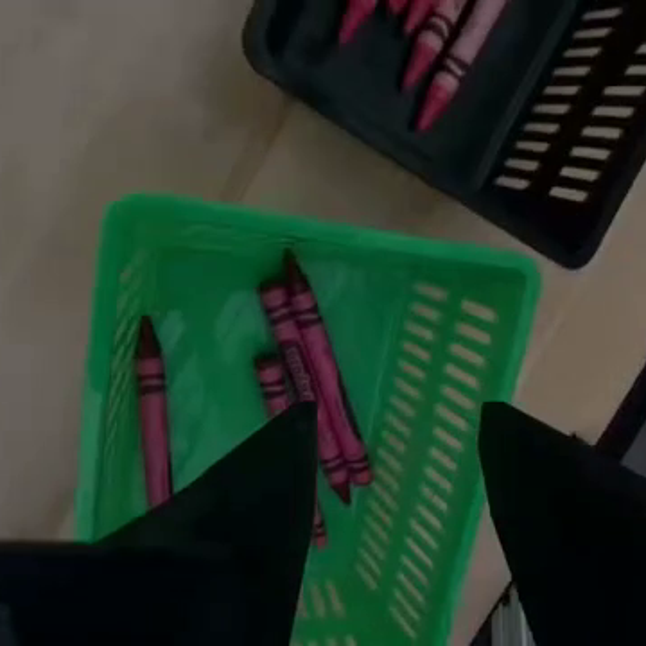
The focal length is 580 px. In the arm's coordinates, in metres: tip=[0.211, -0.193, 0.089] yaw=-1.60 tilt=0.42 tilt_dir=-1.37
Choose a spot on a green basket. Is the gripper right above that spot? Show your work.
Green basket: pixel (463, 359)
Going straight down, the gripper lands at: (273, 323)
Gap right in the image ~ 0.051 m
Gap up in the image ~ -0.010 m
Image right, in the arm's axes = (cos(yaw), sin(yaw)) = (cos(-1.60), sin(-1.60)) = (-0.029, -1.000)
Image up, in the arm's axes = (-sin(yaw), cos(yaw)) = (1.000, -0.029)
Move = gap right * image right + gap up * image up = 0.051 * (-0.029, -1.000) + (-0.010) * (1.000, -0.029) = (-0.011, -0.051) m
New position = tip + move = (0.211, -0.193) + (-0.011, -0.051) = (0.200, -0.244) m
Length of the move = sqrt((-0.011)**2 + (-0.051)**2) = 0.052 m
Lined up (within 0.02 m)? 0.052 >= 0.02, so no
